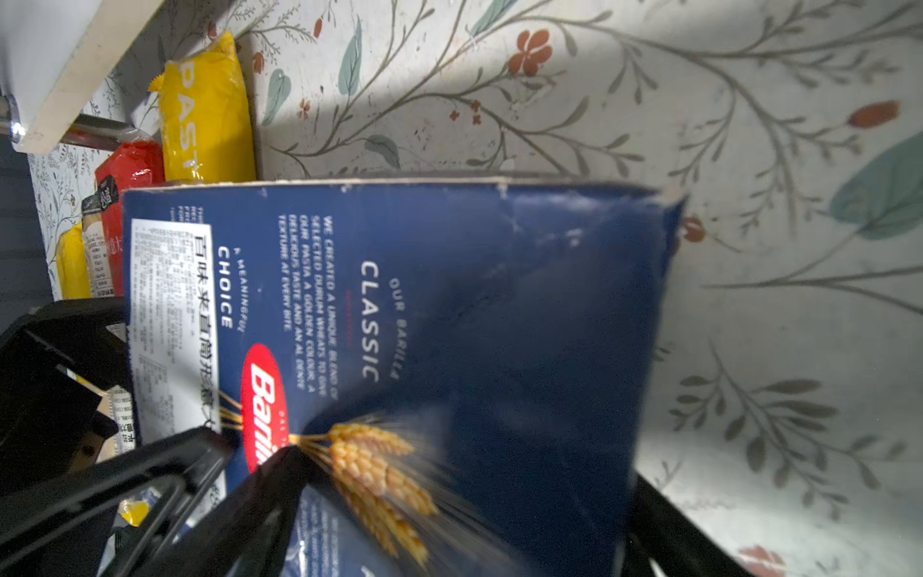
I'm trying to aim at the red bag at column 132, row 169 — tell me the sideways and up/down shift. [meters] -> left 0.229 and up 0.049
How far back from the lens is the red bag at column 132, row 169? [meters] Number only. -> 0.240
